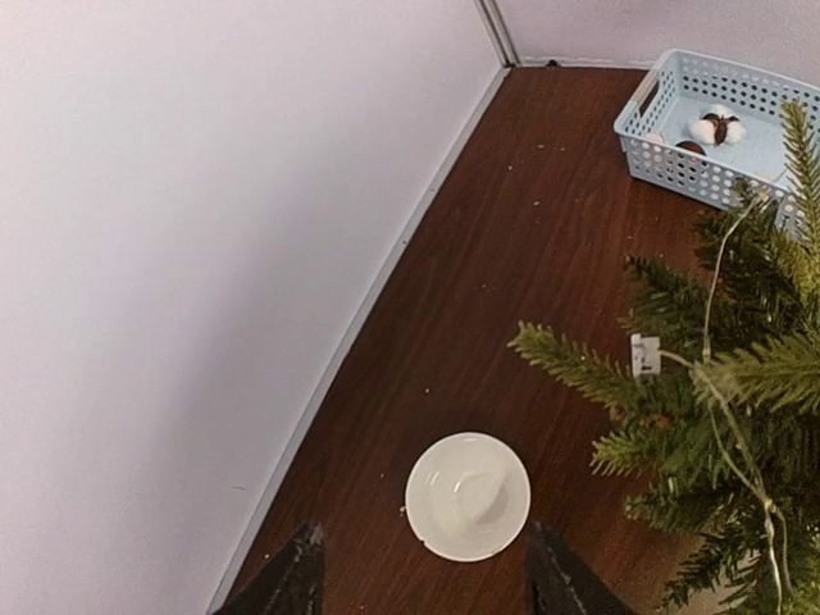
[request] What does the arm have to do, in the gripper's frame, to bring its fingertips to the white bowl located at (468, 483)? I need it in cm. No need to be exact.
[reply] 4cm to the right, 23cm down, 24cm forward
